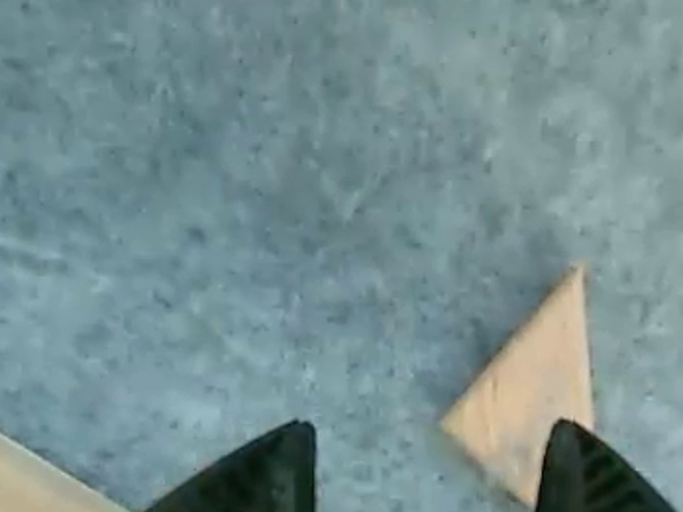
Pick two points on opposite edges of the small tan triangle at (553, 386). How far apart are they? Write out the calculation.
True size: about 2.0 cm
Edge pixels: (505, 346), (595, 421)
Apparent size = sqrt((595 - 505)^2 + (421 - 346)^2) = 117 px
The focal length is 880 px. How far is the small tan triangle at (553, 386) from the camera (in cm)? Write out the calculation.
Depth = focal length * true size / apparent size = 880 * 2.0 / 117 = 15.0 cm
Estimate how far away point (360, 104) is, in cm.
14.9
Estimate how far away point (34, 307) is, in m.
0.154
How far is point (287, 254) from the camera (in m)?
0.151
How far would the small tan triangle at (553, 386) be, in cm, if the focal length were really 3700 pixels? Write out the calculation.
Depth = focal length * true size / apparent size = 3700 * 2.0 / 117 = 63.2 cm
